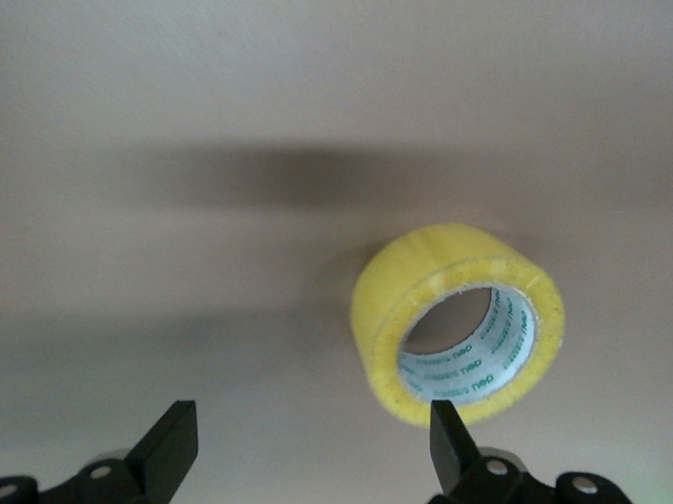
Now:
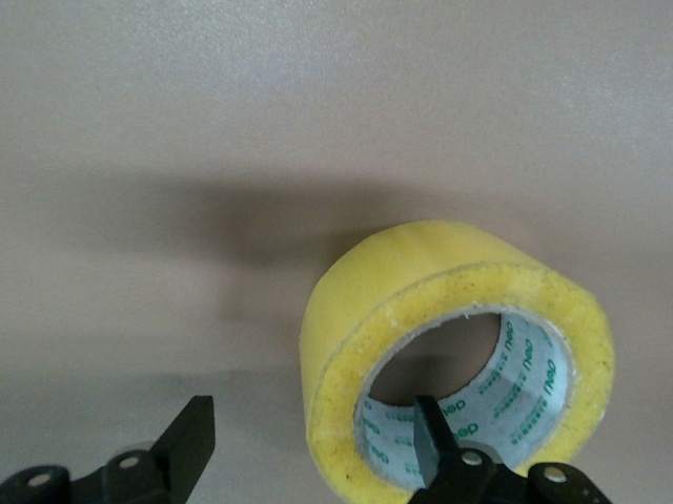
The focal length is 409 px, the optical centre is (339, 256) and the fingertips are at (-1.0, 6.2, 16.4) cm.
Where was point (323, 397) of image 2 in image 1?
[376, 353]
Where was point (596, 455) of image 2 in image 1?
[561, 368]
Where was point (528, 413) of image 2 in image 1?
[513, 347]
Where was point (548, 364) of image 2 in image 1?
[522, 314]
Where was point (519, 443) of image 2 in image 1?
[509, 368]
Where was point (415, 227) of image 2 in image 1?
[423, 231]
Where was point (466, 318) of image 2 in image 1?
[460, 293]
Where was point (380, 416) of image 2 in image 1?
[412, 362]
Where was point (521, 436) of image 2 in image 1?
[509, 363]
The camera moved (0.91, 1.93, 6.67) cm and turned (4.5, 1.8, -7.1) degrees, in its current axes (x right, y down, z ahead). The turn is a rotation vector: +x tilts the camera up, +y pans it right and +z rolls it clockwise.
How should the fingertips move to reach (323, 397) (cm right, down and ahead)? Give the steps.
In image 1: (376, 353)
Lens distortion: small
Corrected for the turn = (376, 353) rotated by (-4.5, -1.8, 7.1) degrees = (349, 390)
Shift in x = 349 - 323 = 26 px
Pixels from centre = 349 - 339 = 10 px
Depth = (focal length × move right - pixels from centre × move ahead) / shift = (409 × 0.91 - 10 × 6.67) / 26 = (372.19 - 66.7) / 26 = 305.49 / 26 = 11.7 cm
Right of the camera = (x - centre x) × depth / focal length = (323 - 339) × 11.7 / 409 = -0.5 cm
Down from the camera = (y - centre y) × depth / focal length = (397 - 256) × 11.7 / 409 = 4.0 cm
From the fingertips = (right, down, depth) - fingertips = (-0.5, 4.0, 11.7) - (-1.0, 6.2, 16.4) = (0.5, -2.2, -4.7) cm
If I closed now, would that point be between the fingertips? no
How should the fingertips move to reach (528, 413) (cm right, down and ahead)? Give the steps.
In image 1: (513, 347)
Lens distortion: small
Corrected for the turn = (513, 347) rotated by (-4.5, -1.8, 7.1) degrees = (487, 400)
Shift in x = 487 - 528 = -41 px
Pixels from centre = 487 - 339 = 148 px
Depth = (focal length × move right - pixels from centre × move ahead) / shift = (409 × 0.91 - 148 × 6.67) / (-41) = (372.19 - 987.16) / (-41) = -614.97 / (-41) = 15.0 cm
Right of the camera = (x - centre x) × depth / focal length = (528 - 339) × 15.0 / 409 = 6.9 cm
Down from the camera = (y - centre y) × depth / focal length = (413 - 256) × 15.0 / 409 = 5.8 cm
From the fingertips = (right, down, depth) - fingertips = (6.9, 5.8, 15.0) - (-1.0, 6.2, 16.4) = (7.9, -0.4, -1.4) cm
If I closed now, would that point be between the fingertips? no
